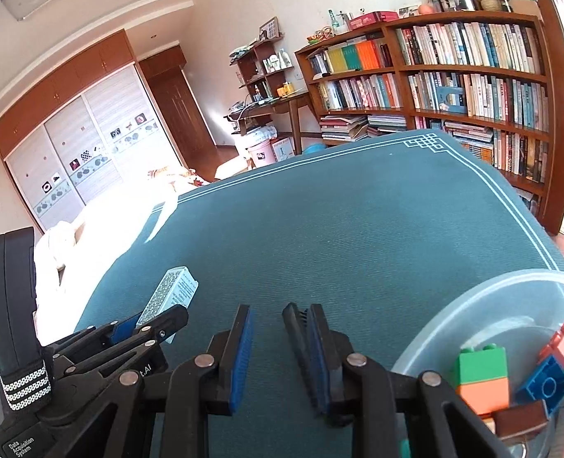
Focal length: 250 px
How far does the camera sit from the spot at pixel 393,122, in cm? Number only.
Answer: 126.5
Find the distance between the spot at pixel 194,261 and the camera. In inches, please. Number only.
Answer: 12.8
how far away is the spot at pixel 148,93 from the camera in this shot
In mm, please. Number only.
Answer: 2645
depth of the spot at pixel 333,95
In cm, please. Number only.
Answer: 158.7
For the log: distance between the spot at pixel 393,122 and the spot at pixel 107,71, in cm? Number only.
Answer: 328.0
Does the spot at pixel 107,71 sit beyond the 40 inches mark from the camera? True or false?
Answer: true
